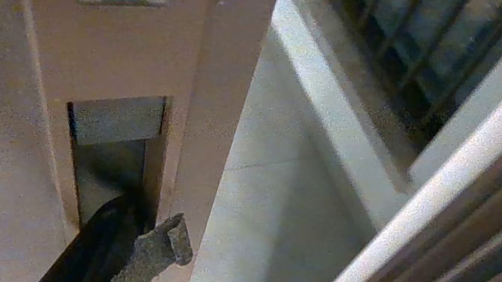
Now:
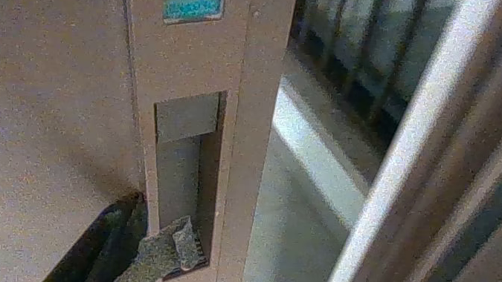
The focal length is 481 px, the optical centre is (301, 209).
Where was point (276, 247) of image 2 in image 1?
[285, 196]
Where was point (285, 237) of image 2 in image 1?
[295, 188]
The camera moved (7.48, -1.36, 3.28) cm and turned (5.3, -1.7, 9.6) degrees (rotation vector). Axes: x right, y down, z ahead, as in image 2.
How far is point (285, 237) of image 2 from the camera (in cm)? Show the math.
Same point in image 1: (295, 188)
Lens distortion: small
With the camera's turn undone = (295, 188) rotated by (-5.3, 1.7, -9.6) degrees = (310, 232)
Parallax in x = 310 - 285 = 25 px
Pixels from centre = 310 - 301 = 9 px
Depth = (focal length · move right - pixels from centre · move ahead) / parallax = (481 · 7.48 - 9 · 3.28) / 25 = (3597.88 - 29.52) / 25 = 3568.36 / 25 = 142.7 cm
